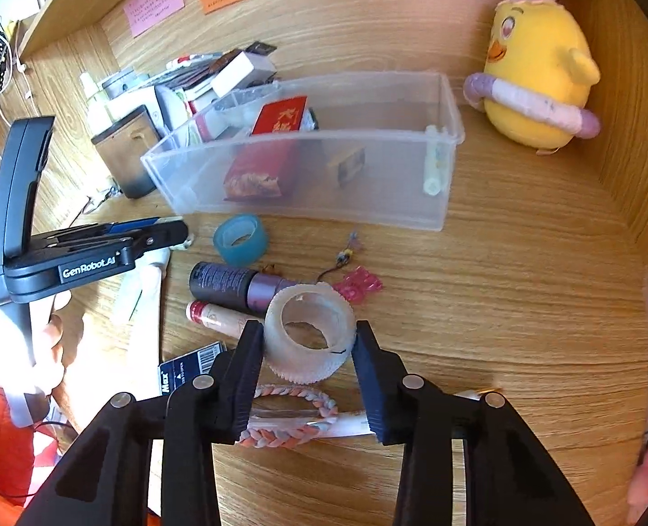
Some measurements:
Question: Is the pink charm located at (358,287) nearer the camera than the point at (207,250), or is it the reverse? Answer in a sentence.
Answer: Out of the pink charm located at (358,287) and the point at (207,250), closest to the camera is the pink charm located at (358,287).

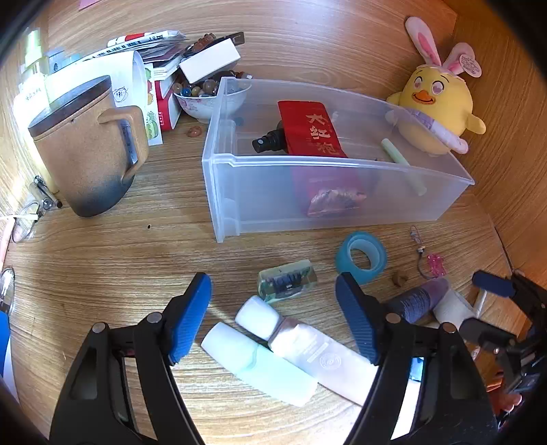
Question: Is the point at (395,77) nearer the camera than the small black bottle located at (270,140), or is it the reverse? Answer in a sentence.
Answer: Out of the point at (395,77) and the small black bottle located at (270,140), closest to the camera is the small black bottle located at (270,140).

